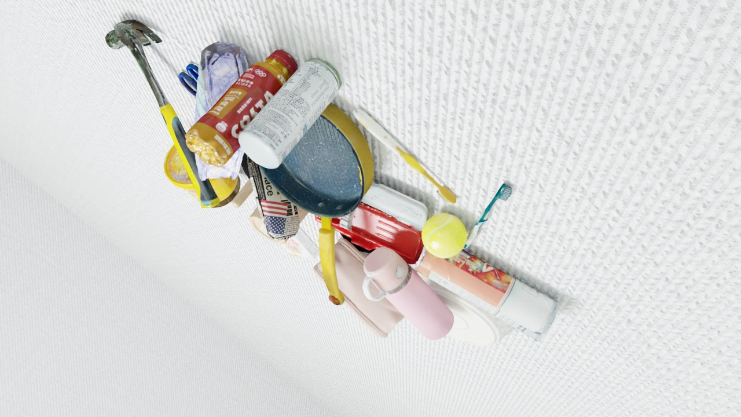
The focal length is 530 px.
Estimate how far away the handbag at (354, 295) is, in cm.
107.6
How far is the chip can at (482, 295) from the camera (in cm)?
82.6
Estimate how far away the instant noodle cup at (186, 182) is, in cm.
101.8
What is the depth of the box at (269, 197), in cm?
89.9
